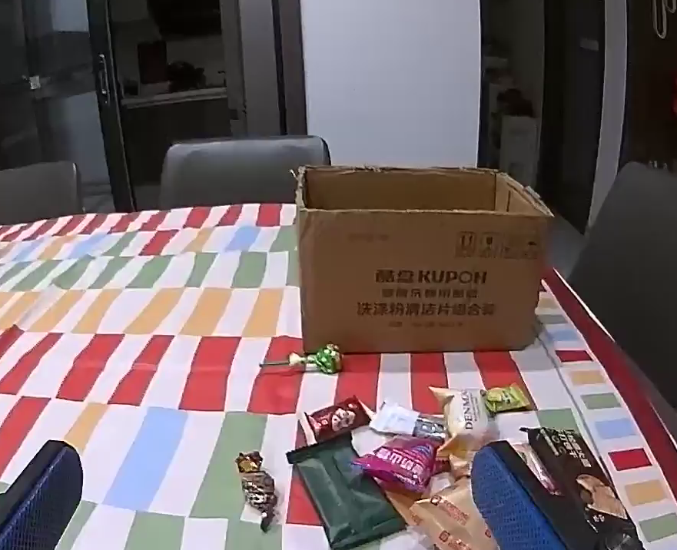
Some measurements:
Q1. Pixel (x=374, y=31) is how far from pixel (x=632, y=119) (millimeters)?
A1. 1685

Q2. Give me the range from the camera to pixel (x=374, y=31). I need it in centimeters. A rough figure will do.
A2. 139

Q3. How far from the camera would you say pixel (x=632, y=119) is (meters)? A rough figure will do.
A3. 2.15

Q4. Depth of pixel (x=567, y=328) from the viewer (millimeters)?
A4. 494

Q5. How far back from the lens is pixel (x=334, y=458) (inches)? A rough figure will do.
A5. 13

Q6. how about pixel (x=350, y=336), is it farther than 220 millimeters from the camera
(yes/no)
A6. Yes

